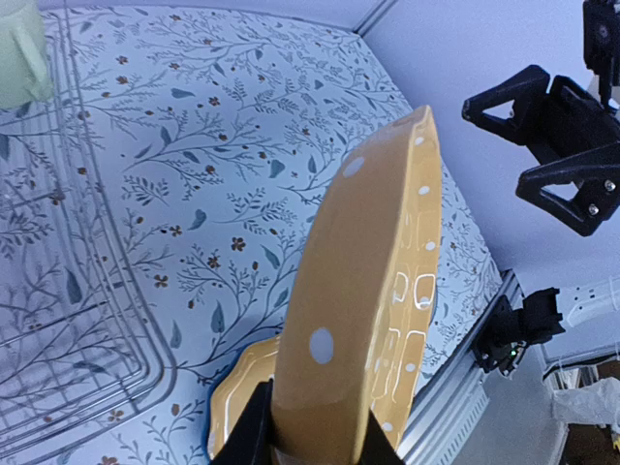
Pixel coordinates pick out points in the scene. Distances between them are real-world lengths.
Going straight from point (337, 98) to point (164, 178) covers 14 inches.
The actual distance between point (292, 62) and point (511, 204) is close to 22 inches.
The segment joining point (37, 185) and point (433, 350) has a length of 21 inches.
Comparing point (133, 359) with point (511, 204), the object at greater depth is point (511, 204).
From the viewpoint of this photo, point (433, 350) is 17 inches away.
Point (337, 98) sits 22 inches from the camera.
